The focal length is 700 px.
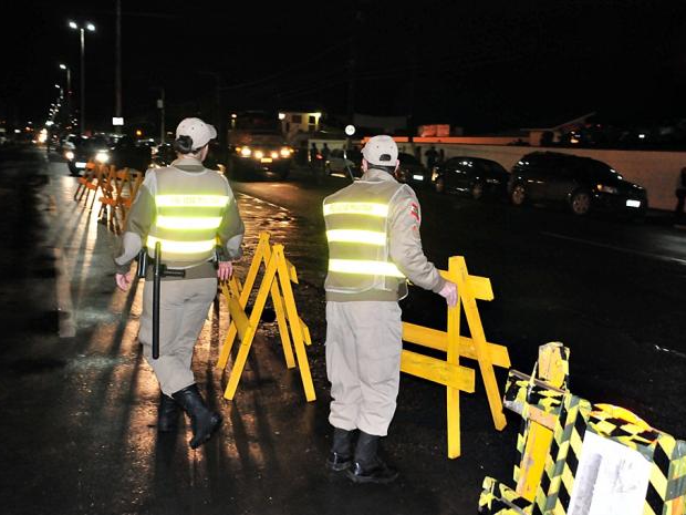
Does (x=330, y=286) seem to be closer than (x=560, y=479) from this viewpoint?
No

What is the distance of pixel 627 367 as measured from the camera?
6214 mm

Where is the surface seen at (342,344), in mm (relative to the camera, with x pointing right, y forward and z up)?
(-3, 3978, -497)

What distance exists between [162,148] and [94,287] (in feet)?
87.1

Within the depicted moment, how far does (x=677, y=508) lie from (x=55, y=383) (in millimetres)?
4464

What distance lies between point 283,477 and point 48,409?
1908 mm

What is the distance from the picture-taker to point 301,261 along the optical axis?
10.8 m

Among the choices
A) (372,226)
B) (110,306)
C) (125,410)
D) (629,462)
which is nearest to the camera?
(629,462)

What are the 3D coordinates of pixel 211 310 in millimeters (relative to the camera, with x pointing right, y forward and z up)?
(-1444, 7741, -585)

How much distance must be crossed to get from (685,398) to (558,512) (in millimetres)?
3415

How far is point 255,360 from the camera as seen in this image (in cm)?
603

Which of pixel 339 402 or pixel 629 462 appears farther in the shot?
pixel 339 402

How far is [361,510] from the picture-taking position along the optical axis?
11.9ft

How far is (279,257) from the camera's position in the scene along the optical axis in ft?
17.6

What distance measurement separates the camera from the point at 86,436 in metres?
4.41

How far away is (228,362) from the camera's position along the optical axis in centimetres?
596

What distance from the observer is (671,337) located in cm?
723

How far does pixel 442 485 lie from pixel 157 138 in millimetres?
70427

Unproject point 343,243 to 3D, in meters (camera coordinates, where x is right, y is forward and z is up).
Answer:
(0.00, 3.90, 0.08)

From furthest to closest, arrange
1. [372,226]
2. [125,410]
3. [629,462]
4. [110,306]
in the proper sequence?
[110,306], [125,410], [372,226], [629,462]

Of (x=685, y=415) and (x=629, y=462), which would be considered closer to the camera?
(x=629, y=462)

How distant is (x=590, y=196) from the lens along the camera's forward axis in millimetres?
20142

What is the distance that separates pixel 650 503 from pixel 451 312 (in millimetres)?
1942
